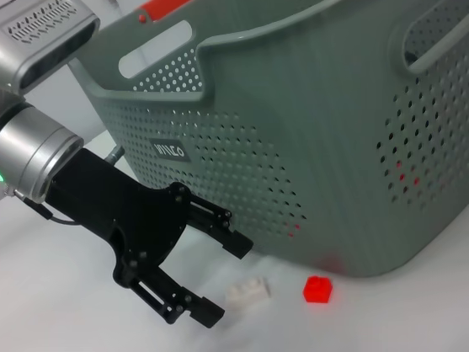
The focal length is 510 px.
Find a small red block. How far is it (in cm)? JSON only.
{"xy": [318, 289], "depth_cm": 36.0}
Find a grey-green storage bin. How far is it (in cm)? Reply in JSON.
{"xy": [314, 115], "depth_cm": 29.1}
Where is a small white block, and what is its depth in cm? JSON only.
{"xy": [243, 295], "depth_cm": 39.9}
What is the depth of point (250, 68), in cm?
29.1
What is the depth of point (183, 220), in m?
0.353
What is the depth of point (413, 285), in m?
0.339
